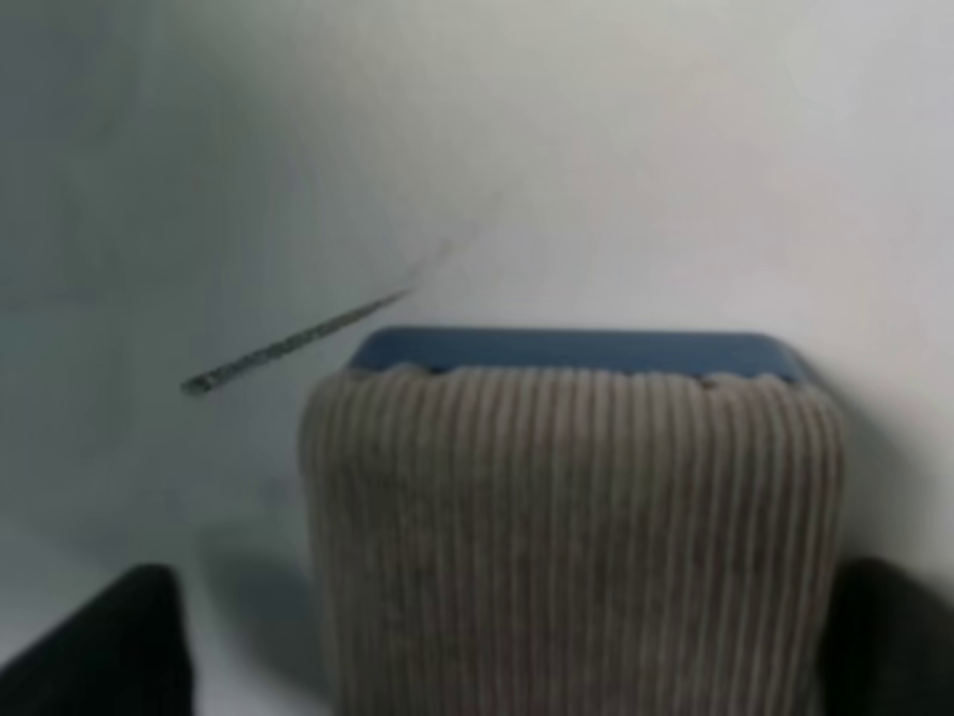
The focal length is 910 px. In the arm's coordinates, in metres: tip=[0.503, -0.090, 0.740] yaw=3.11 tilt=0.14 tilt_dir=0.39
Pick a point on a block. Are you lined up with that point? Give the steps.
Block: at (574, 537)
Where the gripper would land: (499, 585)
Gap right in the picture ≈ 0.008 m
Gap up in the picture ≈ 0.020 m
Picture right, in the arm's axes = (cos(yaw), sin(yaw)) = (cos(3.11), sin(3.11)) = (-1.000, 0.032)
Picture up, in the arm's axes = (-sin(yaw), cos(yaw)) = (-0.032, -1.000)
Move = gap right × picture right + gap up × picture up = 0.008 × (-1.000, 0.032) + 0.020 × (-0.032, -1.000) = (-0.009, -0.020) m
Target = tip + move = (0.503, -0.090) + (-0.009, -0.020) = (0.494, -0.110) m
Distance to move = √((-0.009)² + (-0.020)²) = 0.022 m
Lined up (within 0.02 m)? 0.022 ≥ 0.02, so no
